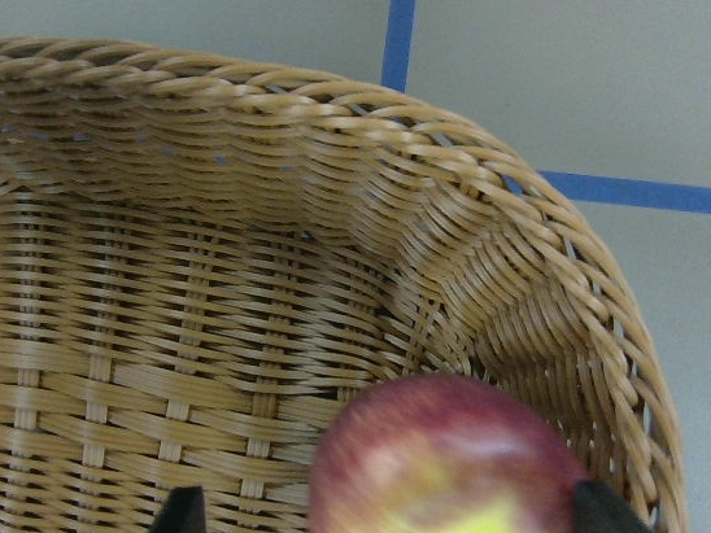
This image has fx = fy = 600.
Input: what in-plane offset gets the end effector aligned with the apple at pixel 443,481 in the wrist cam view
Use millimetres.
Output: 16 mm to the right / 2 mm up.
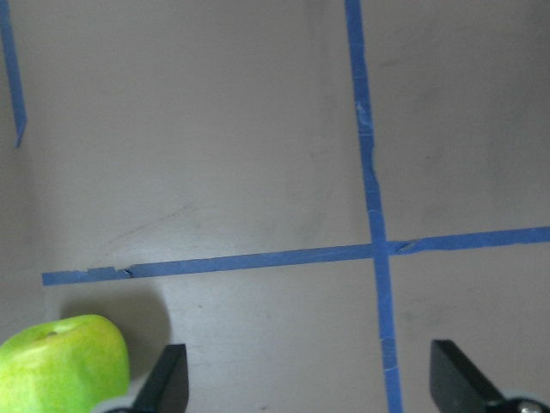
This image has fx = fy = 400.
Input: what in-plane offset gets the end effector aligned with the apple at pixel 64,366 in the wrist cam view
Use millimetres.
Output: 137 mm to the left / 44 mm down.
